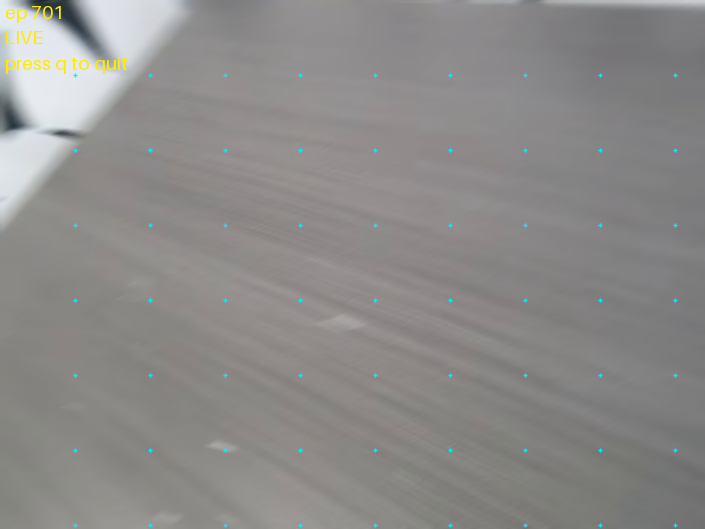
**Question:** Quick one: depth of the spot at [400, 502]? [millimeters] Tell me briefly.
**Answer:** Depth: 348 mm.

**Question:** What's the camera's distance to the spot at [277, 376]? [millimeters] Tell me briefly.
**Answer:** It's 414 mm away.

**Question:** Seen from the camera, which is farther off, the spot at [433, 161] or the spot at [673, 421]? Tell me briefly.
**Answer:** The spot at [433, 161] is the farther one.

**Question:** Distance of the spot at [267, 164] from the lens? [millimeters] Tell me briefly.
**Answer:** Roughly 554 mm from the viewpoint.

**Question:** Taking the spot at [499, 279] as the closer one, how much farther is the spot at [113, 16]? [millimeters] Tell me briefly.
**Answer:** by 318 mm

